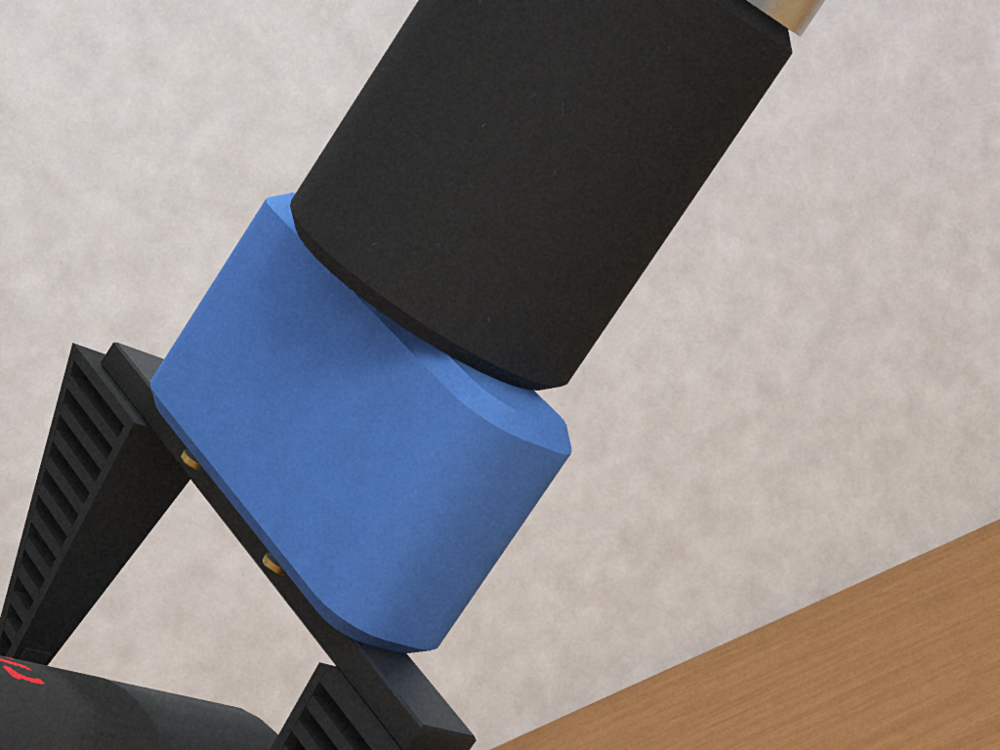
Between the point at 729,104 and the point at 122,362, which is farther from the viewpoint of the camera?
the point at 122,362

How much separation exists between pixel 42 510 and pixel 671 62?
0.171 m

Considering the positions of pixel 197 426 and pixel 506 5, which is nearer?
pixel 506 5

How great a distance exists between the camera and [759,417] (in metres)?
3.908

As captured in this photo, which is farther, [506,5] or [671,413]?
[671,413]

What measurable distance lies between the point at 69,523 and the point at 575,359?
0.381ft

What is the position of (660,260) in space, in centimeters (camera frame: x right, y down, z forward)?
(28.2, -20.1, 381.1)

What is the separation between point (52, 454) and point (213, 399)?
0.057 metres

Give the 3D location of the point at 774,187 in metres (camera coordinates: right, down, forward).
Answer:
(0.493, -0.336, 3.901)

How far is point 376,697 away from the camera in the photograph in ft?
1.203

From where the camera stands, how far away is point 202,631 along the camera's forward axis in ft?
11.469

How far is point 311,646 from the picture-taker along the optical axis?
140.69 inches

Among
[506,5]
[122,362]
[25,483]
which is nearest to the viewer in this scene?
[506,5]

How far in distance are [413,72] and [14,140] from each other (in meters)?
3.074

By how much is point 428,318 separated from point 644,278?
3.448m

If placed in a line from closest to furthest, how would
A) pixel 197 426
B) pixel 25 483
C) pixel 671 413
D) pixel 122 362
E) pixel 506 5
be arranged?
1. pixel 506 5
2. pixel 197 426
3. pixel 122 362
4. pixel 25 483
5. pixel 671 413

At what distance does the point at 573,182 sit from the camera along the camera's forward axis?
1.185 feet

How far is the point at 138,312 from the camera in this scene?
343.0cm

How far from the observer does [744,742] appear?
3409 mm

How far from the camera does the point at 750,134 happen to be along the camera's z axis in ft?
12.714

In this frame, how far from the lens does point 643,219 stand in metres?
0.371

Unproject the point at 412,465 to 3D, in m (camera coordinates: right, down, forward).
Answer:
(-0.015, 0.015, 0.365)

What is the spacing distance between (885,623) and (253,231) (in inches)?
135.81
